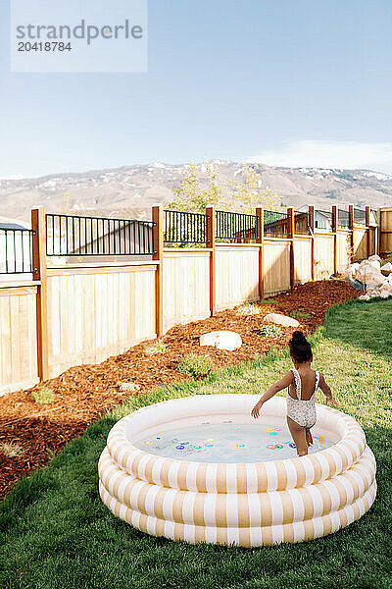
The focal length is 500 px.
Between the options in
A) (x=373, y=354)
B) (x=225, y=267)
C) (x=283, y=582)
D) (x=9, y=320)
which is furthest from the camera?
(x=225, y=267)

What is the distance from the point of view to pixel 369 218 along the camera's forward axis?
21984 millimetres

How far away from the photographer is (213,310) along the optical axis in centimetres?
1050

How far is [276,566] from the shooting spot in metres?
2.87

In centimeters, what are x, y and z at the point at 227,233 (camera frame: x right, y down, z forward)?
(71, -136, 1121)

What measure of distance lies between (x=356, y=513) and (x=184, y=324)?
646 cm

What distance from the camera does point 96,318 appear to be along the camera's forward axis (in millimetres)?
7523

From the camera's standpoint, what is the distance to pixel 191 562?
2.92m

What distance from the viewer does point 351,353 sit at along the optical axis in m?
7.88

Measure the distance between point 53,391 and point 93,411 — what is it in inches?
34.3

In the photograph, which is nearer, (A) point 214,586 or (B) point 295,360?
(A) point 214,586

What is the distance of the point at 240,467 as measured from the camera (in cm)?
313

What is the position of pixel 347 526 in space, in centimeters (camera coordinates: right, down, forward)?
(98, 150, 327)

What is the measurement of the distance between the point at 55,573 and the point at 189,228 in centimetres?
792

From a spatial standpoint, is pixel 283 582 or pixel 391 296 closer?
pixel 283 582

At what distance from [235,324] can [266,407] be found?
4.39m

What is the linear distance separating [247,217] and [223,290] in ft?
7.14

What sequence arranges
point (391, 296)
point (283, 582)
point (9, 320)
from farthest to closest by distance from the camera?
point (391, 296)
point (9, 320)
point (283, 582)

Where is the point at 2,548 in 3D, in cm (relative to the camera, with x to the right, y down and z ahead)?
(-123, 161, 321)

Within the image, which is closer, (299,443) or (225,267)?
(299,443)

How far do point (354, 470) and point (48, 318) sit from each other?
4.54 metres

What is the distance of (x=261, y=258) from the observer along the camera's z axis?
12.5 m

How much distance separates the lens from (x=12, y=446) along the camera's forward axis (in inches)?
189
